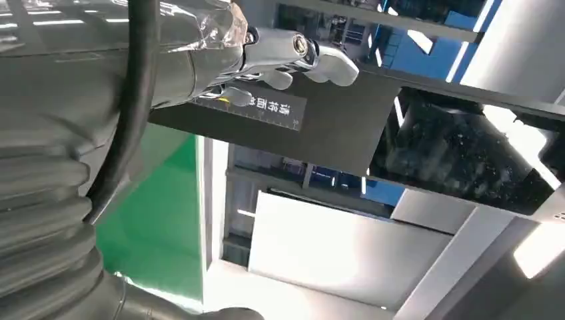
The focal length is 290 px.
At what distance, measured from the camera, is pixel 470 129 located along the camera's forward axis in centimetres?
35.3

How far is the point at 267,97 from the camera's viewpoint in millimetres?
392

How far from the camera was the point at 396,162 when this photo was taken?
1.302 feet

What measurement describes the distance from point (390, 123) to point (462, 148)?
98 mm

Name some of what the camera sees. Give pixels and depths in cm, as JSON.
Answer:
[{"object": "matte black scanner post", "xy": [320, 127], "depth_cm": 39.6}]

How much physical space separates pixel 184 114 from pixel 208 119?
0.128 ft

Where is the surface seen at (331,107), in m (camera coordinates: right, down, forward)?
(0.059, -0.071, 0.379)

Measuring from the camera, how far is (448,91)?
339 mm

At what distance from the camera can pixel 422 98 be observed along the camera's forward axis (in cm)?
34.8

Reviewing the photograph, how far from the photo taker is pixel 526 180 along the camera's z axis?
1.205 feet

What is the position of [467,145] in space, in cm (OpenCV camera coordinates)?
(23.1, -2.1, 36.3)

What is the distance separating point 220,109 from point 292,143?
0.116 m

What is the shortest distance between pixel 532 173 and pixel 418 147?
145 mm

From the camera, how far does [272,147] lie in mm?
429

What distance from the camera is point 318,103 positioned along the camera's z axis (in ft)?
1.247
